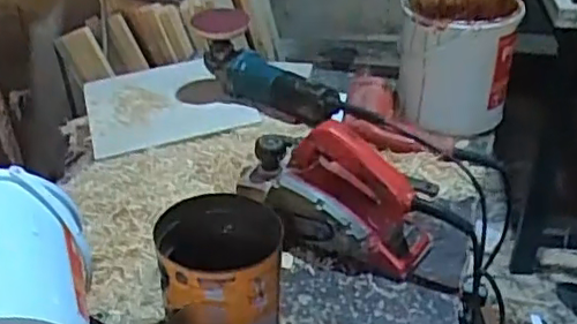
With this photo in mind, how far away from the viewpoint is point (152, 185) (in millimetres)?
1035

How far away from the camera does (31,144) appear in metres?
1.51

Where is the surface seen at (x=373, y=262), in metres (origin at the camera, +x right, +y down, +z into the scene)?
(0.103, 0.122, 0.859)

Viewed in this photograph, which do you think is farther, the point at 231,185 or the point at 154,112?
the point at 154,112

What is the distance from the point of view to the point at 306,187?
2.860ft

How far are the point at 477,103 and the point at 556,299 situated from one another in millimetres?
971

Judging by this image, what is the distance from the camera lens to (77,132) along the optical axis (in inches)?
58.06

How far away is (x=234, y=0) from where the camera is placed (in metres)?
2.26

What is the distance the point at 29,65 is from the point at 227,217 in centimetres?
100.9

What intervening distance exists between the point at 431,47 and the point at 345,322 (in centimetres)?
43.5

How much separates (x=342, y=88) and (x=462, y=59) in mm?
218

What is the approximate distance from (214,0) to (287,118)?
951 mm

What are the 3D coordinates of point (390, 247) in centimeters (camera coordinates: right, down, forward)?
(12.4, 10.3, 85.7)

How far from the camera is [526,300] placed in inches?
72.39

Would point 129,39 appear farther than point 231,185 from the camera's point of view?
Yes

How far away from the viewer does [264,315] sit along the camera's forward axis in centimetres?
70.9

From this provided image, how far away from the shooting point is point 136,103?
131.1 cm

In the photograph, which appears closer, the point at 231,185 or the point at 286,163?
the point at 286,163

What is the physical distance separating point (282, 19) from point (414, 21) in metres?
1.88

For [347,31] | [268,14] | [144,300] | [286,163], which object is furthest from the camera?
[268,14]

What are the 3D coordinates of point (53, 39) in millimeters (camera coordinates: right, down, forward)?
(-549, -286, 1648)

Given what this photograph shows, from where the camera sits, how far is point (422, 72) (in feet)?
3.51

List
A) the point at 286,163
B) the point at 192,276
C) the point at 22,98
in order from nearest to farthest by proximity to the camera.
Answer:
the point at 192,276
the point at 286,163
the point at 22,98
